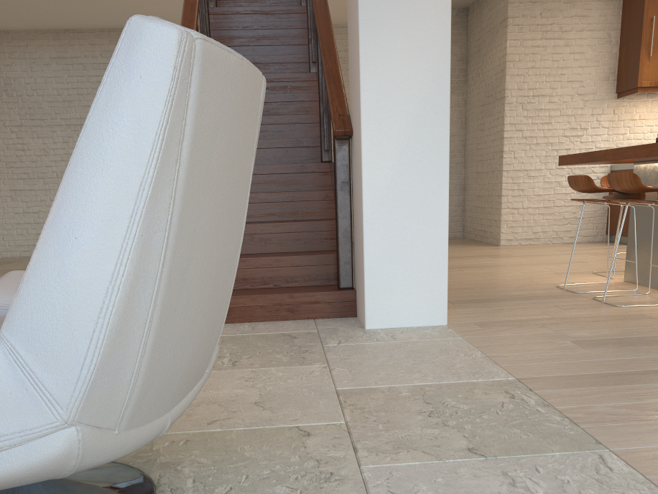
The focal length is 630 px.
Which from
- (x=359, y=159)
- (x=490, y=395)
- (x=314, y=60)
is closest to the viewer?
(x=490, y=395)

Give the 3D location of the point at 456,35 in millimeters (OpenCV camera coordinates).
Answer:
(1721, -2796, 9089)

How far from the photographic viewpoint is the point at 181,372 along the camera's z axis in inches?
50.0

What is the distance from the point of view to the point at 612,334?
3.03 meters

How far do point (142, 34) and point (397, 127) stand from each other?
2.35 m

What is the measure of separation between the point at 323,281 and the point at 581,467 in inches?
96.9

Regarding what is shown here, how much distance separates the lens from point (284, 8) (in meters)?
6.44

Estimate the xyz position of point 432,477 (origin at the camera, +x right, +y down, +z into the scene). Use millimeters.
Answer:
(267, 584, 1532)

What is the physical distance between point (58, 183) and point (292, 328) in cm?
652

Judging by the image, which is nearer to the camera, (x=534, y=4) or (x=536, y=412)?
(x=536, y=412)

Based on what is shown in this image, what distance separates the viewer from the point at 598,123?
7754 mm

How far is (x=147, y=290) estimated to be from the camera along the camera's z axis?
1.06 m

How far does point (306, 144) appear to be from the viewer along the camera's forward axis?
4.82m

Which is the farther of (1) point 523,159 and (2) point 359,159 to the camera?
(1) point 523,159

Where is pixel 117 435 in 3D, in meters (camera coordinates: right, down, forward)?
(-0.39, 0.34, 1.10)

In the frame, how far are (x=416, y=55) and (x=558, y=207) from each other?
5144mm

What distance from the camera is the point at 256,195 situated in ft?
14.2

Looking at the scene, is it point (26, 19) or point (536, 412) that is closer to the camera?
point (536, 412)

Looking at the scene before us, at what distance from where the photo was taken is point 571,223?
7828 millimetres

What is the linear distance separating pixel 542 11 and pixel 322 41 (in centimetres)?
430

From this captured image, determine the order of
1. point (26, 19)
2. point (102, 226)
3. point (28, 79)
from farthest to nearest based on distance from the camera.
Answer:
point (28, 79)
point (26, 19)
point (102, 226)

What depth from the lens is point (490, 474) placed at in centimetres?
153

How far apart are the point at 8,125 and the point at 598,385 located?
855 centimetres
